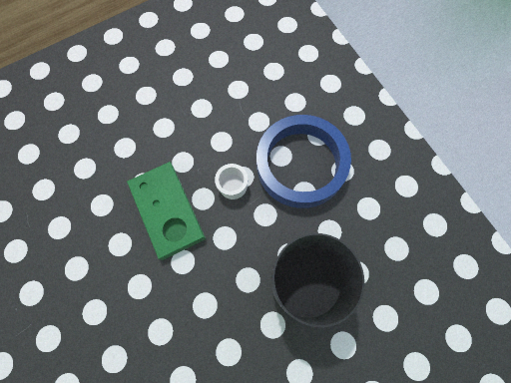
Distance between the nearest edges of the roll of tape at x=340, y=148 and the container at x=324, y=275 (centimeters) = 4.1
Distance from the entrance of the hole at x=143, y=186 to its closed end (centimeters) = 0.4
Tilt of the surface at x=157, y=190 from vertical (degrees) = 90
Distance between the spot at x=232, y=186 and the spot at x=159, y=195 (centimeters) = 7.7
